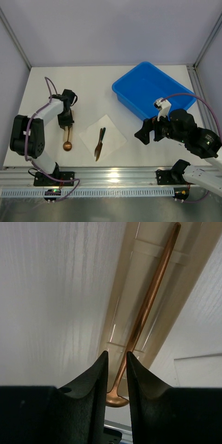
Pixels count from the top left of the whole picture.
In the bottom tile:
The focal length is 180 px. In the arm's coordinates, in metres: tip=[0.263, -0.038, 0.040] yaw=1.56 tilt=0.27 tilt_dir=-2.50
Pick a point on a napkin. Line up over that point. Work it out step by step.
Napkin: pixel (221, 373)
Going straight down, the gripper lands at: (121, 334)
Offset right in the image ≈ 0.103 m
Offset up in the image ≈ -0.037 m
Image right, in the arm's axes = (cos(yaw), sin(yaw)) = (cos(1.56), sin(1.56)) = (0.011, 1.000)
Image up, in the arm's axes = (-sin(yaw), cos(yaw)) = (-1.000, 0.011)
Move = offset right * image right + offset up * image up = 0.103 * (0.011, 1.000) + (-0.037) * (-1.000, 0.011) = (0.038, 0.103) m
Goal = tip + move = (0.263, -0.038) + (0.038, 0.103) = (0.301, 0.065) m
Length of the move = sqrt(0.038^2 + 0.103^2) = 0.110 m
Already lined up (within 0.02 m)? 0.110 >= 0.02, so no
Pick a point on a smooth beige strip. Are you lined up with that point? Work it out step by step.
Smooth beige strip: pixel (181, 277)
Going straight down, the gripper lands at: (121, 334)
Offset right in the image ≈ 0.042 m
Offset up in the image ≈ 0.059 m
Image right, in the arm's axes = (cos(yaw), sin(yaw)) = (cos(1.56), sin(1.56)) = (0.011, 1.000)
Image up, in the arm's axes = (-sin(yaw), cos(yaw)) = (-1.000, 0.011)
Move = offset right * image right + offset up * image up = 0.042 * (0.011, 1.000) + 0.059 * (-1.000, 0.011) = (-0.059, 0.043) m
Goal = tip + move = (0.263, -0.038) + (-0.059, 0.043) = (0.204, 0.005) m
Length of the move = sqrt((-0.059)^2 + 0.043^2) = 0.073 m
Lined up (within 0.02 m)? 0.073 >= 0.02, so no
